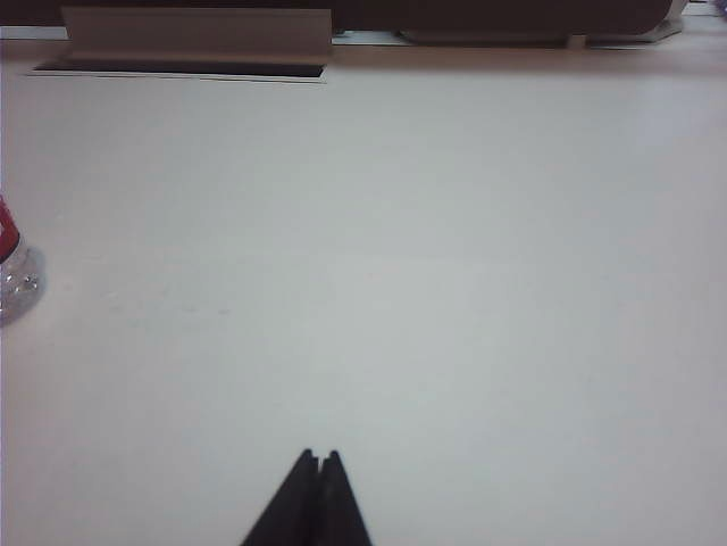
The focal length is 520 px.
Operator: Please tell me the depth of pixel (x=620, y=120) as seen from the camera.
Robot: 500 millimetres
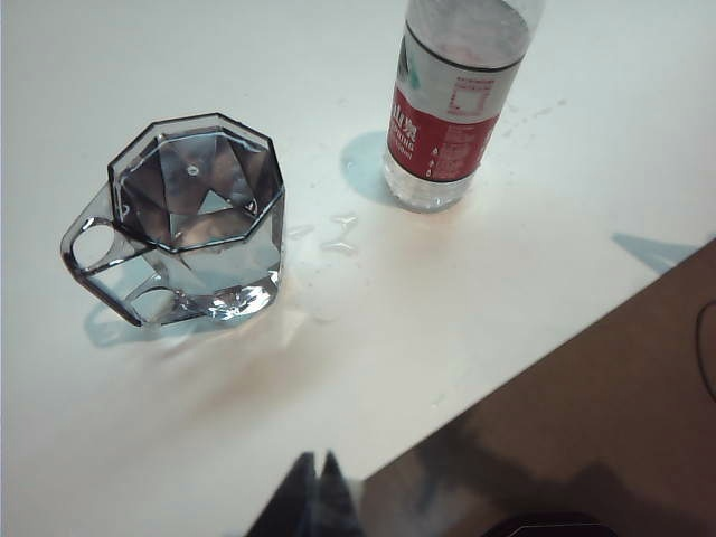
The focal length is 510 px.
Operator: Please tell me the depth of pixel (x=627, y=119) as seen from the camera.
Robot: 423 millimetres
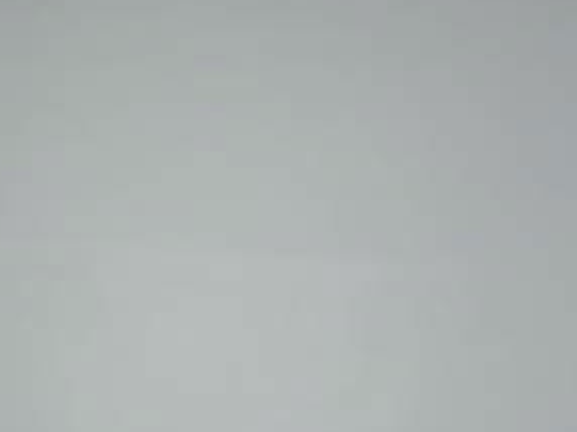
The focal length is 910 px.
Operator: Please tell me the depth of pixel (x=113, y=3) as seen from the camera.
Robot: 524 millimetres
